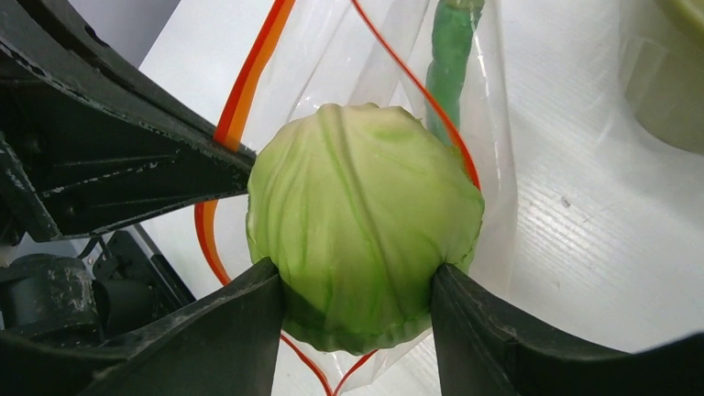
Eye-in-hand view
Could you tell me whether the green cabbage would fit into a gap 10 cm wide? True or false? True
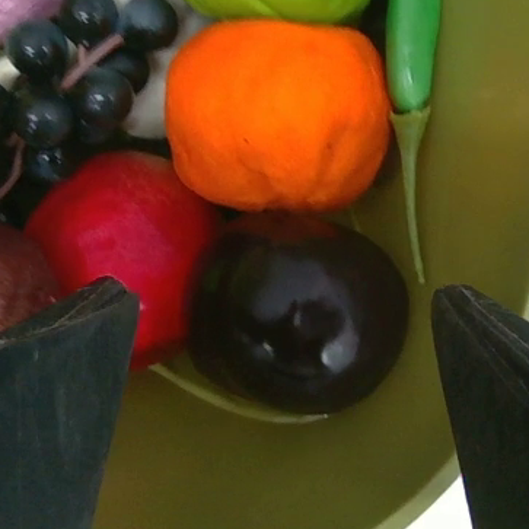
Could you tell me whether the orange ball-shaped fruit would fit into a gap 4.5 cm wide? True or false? False
